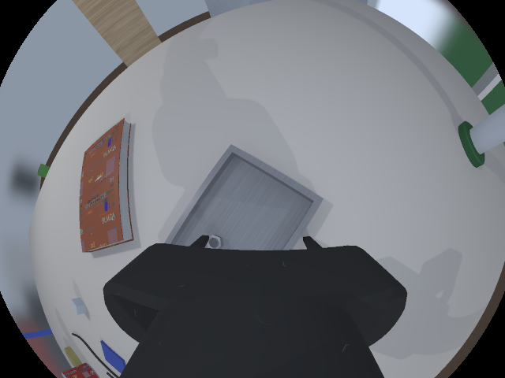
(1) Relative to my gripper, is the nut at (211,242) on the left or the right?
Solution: left
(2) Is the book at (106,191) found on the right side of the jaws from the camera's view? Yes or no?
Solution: no
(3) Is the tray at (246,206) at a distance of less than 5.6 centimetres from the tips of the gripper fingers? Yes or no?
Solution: yes
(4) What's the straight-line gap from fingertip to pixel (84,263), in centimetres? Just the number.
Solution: 31.3
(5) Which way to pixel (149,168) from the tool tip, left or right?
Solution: left
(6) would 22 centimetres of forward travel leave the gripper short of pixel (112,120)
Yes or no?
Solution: no
